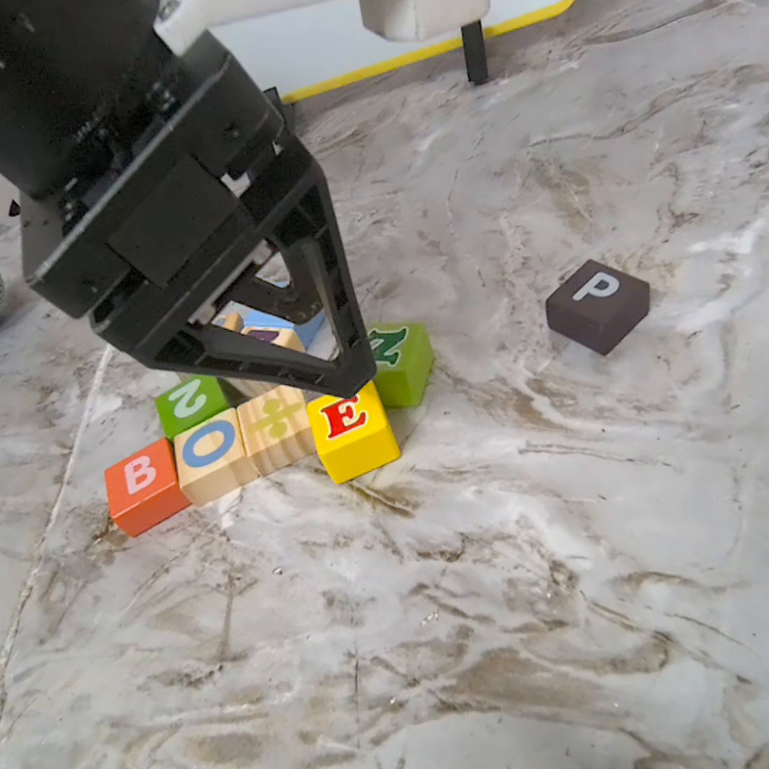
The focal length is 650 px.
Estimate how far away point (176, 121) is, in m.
0.134
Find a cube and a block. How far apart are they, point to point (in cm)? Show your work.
Cube: at (352, 433), depth ≈ 24.6 cm
Block: at (598, 305), depth ≈ 25.6 cm
Offset across the image ≈ 10.7 cm
Depth offset = 25.6 - 24.6 = 1.0 cm
Total distance = sqrt(offset across the image^2 + depth offset^2) = sqrt(10.7^2 + 1.0^2) = 10.7 cm
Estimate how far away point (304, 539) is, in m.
0.249
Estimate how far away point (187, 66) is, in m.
0.149
